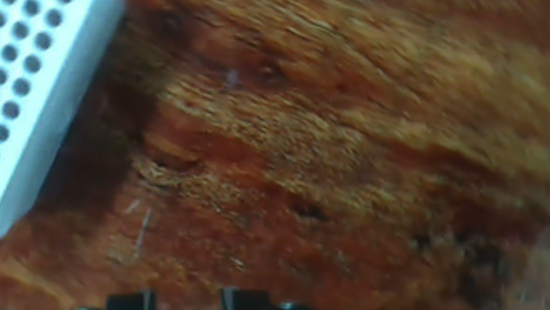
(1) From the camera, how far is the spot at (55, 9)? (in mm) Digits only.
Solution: 301
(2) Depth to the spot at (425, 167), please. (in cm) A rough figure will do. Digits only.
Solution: 38
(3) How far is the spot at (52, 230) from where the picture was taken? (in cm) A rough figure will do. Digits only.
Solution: 37
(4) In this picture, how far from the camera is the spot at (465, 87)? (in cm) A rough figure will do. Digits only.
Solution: 37
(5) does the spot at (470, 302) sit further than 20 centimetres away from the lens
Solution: Yes.
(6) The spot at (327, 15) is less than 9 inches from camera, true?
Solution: No.
